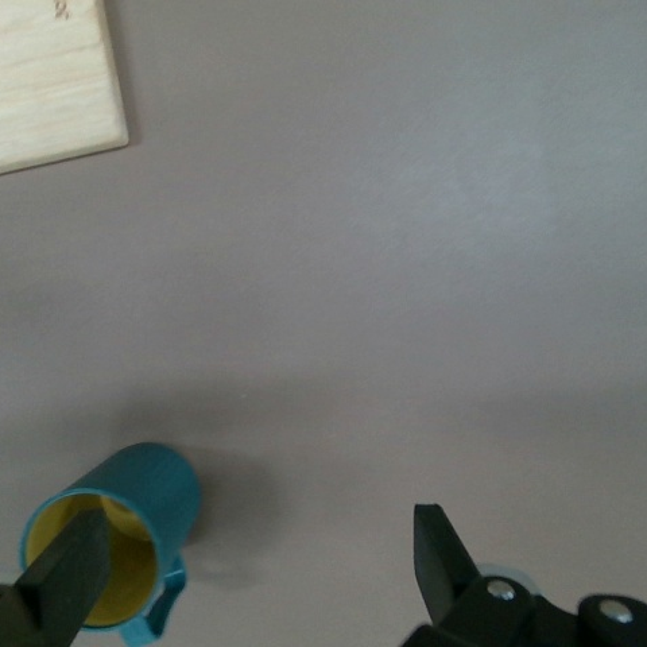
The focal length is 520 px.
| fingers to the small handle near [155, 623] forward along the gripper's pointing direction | 12.6 centimetres |
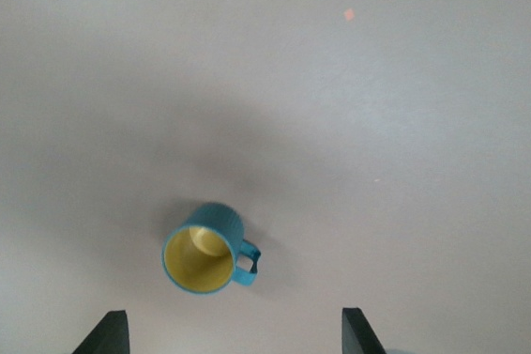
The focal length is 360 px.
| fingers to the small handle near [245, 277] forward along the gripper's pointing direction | 23.2 centimetres |
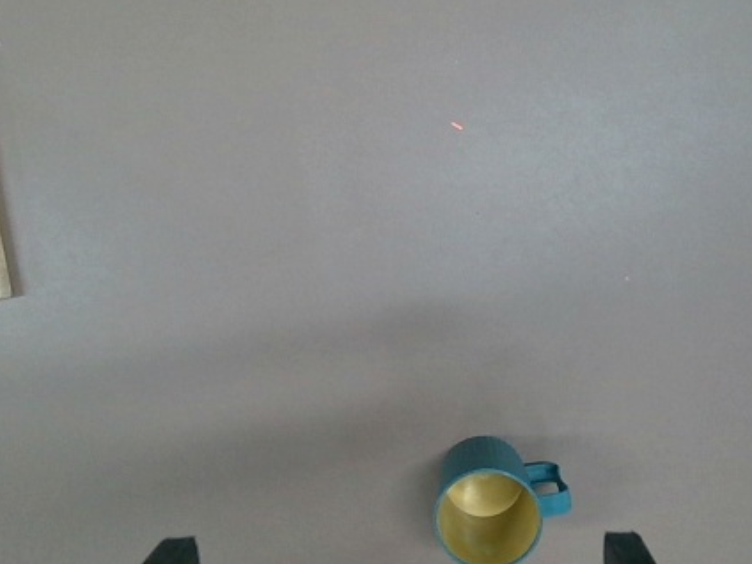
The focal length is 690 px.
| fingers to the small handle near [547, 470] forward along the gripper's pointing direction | 40.8 centimetres |
